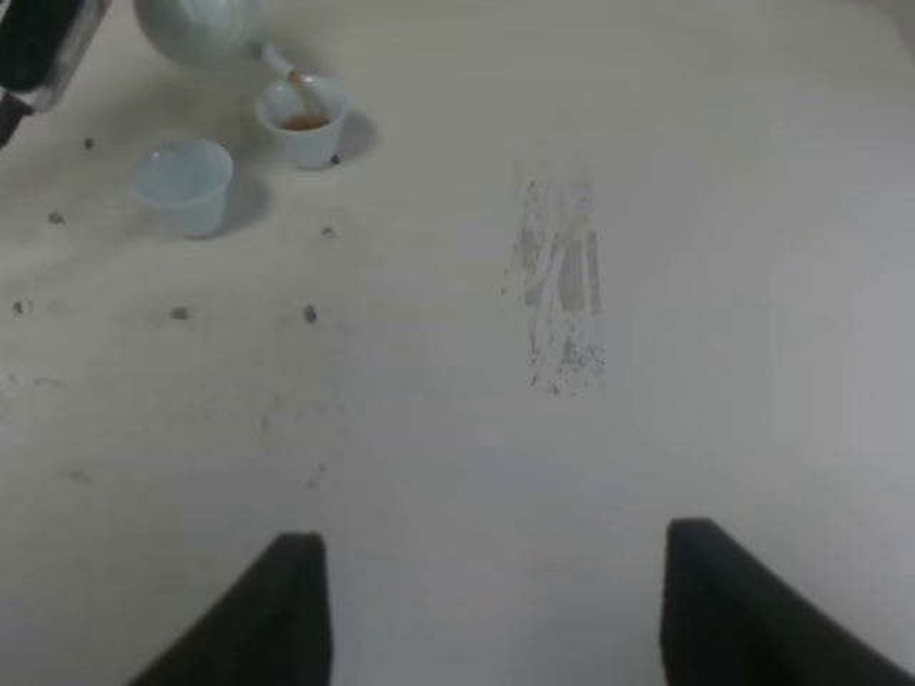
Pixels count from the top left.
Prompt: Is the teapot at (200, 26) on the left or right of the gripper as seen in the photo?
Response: I'd say left.

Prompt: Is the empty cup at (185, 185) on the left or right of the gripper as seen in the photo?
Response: I'd say left.

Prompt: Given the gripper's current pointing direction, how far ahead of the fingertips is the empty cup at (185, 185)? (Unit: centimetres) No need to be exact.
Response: Roughly 41 cm.

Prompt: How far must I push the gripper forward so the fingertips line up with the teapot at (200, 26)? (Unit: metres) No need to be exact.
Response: That'd be 0.41 m.

